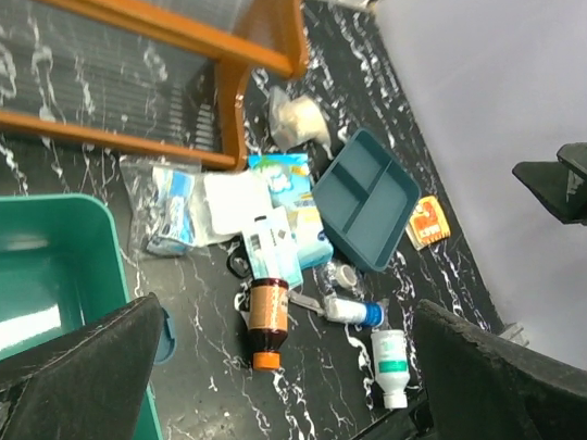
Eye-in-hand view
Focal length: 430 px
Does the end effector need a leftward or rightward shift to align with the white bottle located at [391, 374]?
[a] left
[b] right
b

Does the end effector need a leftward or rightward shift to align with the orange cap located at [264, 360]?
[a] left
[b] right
a

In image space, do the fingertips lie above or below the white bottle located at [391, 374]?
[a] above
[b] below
a

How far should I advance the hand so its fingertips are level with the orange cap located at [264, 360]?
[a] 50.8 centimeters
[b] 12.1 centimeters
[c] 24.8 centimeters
b

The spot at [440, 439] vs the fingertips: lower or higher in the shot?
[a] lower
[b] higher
a

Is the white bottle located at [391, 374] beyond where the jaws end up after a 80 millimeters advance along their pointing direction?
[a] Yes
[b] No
a

